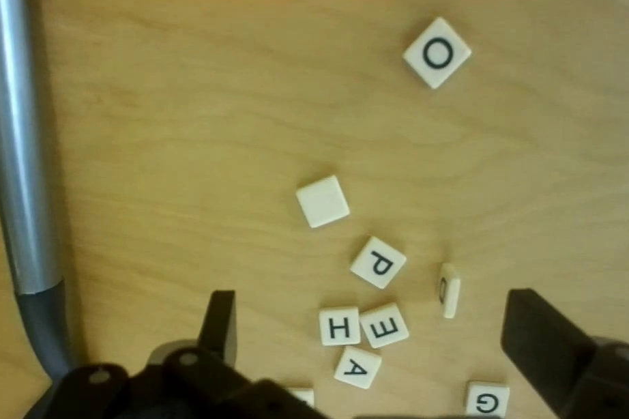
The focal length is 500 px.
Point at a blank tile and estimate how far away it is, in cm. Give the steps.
Pixel: (319, 196)
Edges: (314, 182), (331, 222)
Apparent span = sqrt((331 - 314)^2 + (222 - 182)^2) = 43 px
Physical span: about 1.9 cm
Depth = focal length * physical span / apparent span = 500 * 1.9 / 43 = 22.1 cm
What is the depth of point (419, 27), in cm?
19.2
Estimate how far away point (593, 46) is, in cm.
18.8
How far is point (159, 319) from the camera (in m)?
0.251
